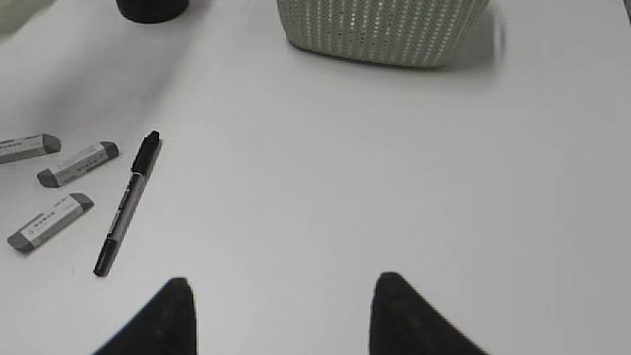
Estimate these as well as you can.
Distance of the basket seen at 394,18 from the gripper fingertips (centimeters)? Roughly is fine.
My estimate: 41 centimeters.
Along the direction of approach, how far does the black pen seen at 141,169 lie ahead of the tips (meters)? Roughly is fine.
0.30 meters.
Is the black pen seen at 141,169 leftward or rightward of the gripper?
The answer is left.
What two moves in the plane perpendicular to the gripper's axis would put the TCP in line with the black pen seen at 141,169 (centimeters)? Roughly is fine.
Shift 11 centimeters to the left and 7 centimeters down.
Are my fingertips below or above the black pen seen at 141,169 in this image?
The fingertips appear below the black pen seen at 141,169 in the image.
